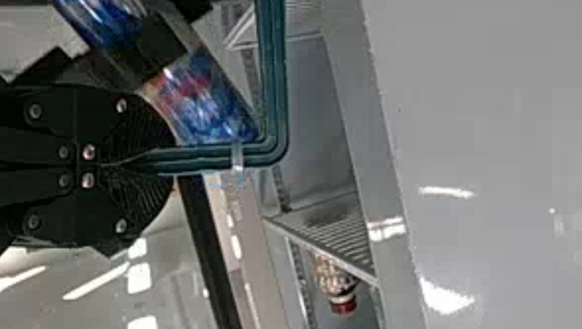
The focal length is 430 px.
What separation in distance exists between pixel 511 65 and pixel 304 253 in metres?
0.565

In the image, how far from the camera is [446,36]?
0.215 m

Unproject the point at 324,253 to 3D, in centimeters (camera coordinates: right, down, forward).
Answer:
(3.6, 9.5, 45.6)

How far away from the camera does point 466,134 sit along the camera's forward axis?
221 millimetres

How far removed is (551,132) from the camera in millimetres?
240

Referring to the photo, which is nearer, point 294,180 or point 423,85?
point 423,85

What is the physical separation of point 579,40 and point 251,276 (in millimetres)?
594

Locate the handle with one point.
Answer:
(212, 160)

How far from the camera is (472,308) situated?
22.9 cm

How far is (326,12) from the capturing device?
9.16 inches

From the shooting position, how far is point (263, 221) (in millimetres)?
688

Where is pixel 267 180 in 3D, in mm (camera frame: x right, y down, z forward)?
(-39, 27, 725)

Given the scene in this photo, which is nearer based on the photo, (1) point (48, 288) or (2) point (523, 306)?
(2) point (523, 306)

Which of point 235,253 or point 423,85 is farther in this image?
point 235,253

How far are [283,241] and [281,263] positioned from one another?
3.8 cm

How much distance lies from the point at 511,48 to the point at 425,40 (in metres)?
0.057

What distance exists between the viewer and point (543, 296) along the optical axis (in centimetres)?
24.6

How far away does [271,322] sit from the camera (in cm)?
74.3
